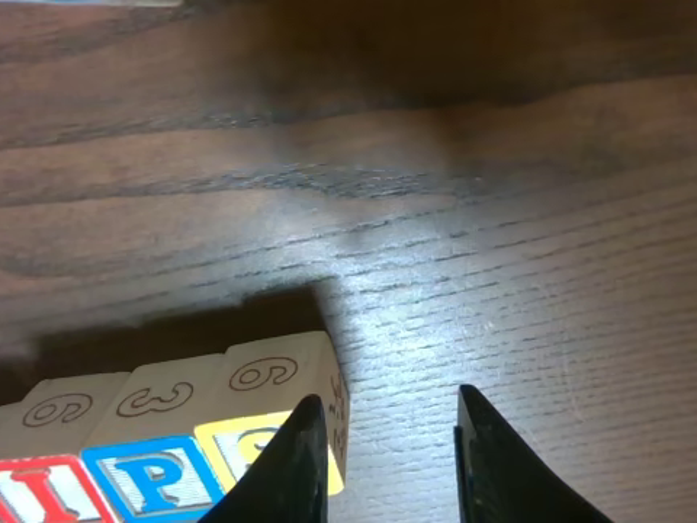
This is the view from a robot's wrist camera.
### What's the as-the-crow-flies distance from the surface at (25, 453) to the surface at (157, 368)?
35 mm

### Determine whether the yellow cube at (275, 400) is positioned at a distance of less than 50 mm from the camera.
no

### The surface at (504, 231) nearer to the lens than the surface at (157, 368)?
yes

